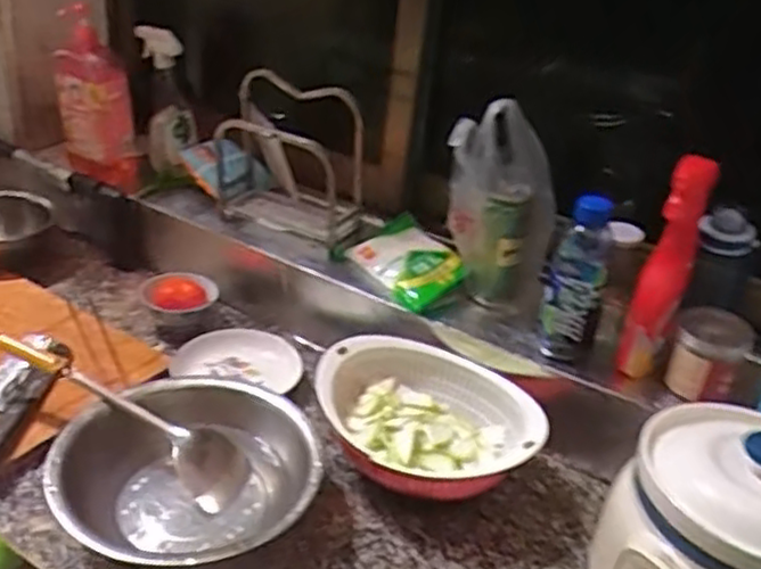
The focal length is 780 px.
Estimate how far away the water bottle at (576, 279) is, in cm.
94.0
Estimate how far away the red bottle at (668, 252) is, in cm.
90.5
